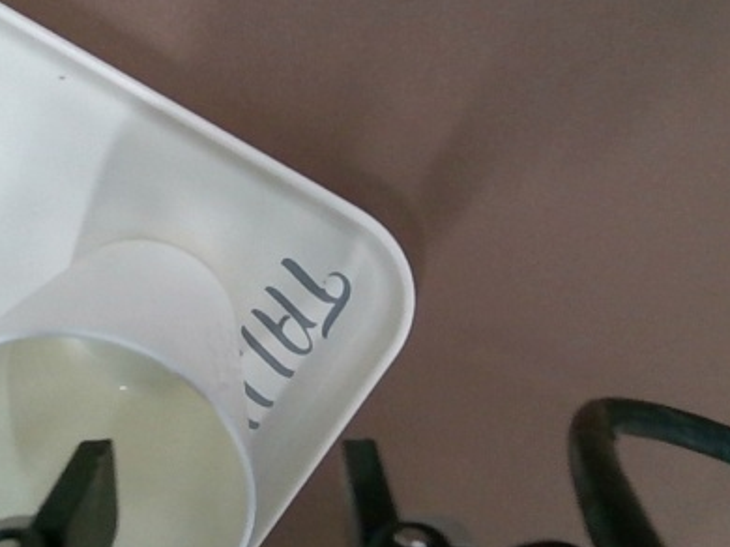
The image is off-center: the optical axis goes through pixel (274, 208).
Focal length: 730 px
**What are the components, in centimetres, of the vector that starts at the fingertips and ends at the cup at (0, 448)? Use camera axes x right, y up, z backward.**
(-6.0, -0.2, -2.3)

